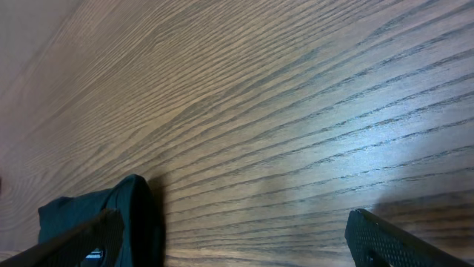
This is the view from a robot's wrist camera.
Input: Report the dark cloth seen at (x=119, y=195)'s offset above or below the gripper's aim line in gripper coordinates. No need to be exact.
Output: 6 centimeters down
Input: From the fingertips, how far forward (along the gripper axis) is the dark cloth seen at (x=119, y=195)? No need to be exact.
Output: roughly 9 centimeters
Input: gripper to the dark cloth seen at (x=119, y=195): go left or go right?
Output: left
